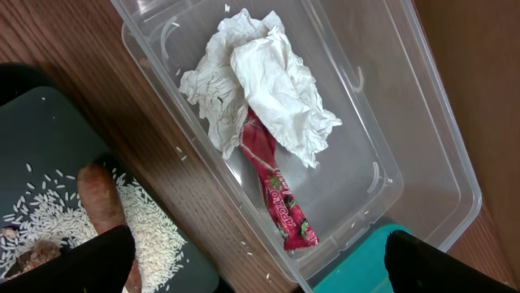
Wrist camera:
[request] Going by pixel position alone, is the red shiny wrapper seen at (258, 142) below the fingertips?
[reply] No
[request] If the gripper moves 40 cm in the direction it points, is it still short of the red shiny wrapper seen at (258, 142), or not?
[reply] No
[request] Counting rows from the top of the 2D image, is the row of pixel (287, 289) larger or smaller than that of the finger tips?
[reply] Larger
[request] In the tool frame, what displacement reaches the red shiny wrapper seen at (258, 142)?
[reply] 0.3 cm left, 3.1 cm down, 15.1 cm forward
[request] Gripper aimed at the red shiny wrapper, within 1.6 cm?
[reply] No
